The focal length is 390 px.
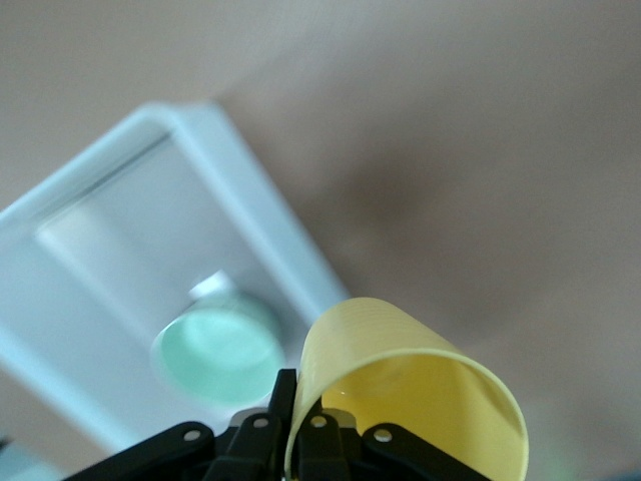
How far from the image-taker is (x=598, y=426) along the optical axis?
436 millimetres

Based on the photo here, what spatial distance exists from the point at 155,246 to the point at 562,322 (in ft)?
1.323

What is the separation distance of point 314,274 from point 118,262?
19.1 centimetres

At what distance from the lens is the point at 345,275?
1.201ft

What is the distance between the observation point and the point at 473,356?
403mm

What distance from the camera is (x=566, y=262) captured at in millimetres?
352

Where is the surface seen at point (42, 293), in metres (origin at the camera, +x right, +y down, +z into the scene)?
(-0.284, 0.049, 0.389)

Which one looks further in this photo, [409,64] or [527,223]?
[527,223]

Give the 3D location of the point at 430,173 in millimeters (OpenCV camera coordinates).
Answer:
(88, -59, 321)

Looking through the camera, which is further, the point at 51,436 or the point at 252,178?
the point at 51,436

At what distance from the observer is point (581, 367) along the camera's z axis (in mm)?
406

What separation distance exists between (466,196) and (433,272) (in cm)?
7.6

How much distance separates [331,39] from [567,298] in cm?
31.8

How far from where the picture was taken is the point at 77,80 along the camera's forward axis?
0.298 meters

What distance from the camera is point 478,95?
0.291 metres

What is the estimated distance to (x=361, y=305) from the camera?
185 mm

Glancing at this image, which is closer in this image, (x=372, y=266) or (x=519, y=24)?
(x=519, y=24)

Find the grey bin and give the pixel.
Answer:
(250, 214)
